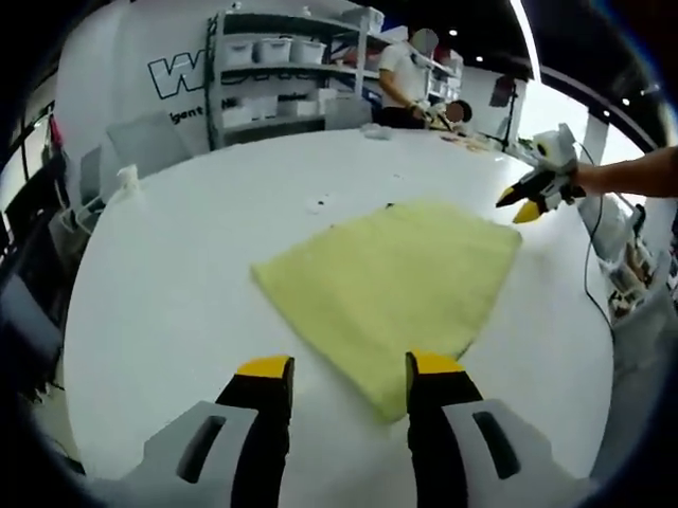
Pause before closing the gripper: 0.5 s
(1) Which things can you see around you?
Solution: I can see a yellow cloth on a white table, my gripper's fingers, another gripper held by someone's arm, a person in a white shirt, and shelves holding bins.
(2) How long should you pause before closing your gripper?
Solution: I should pause for 0.5 s before closing the gripper.
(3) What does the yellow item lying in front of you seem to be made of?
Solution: It seems to be made of soft fabric.
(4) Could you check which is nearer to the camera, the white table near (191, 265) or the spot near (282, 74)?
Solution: The white table is closer to the camera.
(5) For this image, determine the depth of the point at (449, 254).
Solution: I'd estimate 27 cm.
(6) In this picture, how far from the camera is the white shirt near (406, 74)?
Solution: Roughly 109 cm.
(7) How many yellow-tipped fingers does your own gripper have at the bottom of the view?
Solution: Two fingers
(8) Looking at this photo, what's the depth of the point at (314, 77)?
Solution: Somewhere near 216 cm.
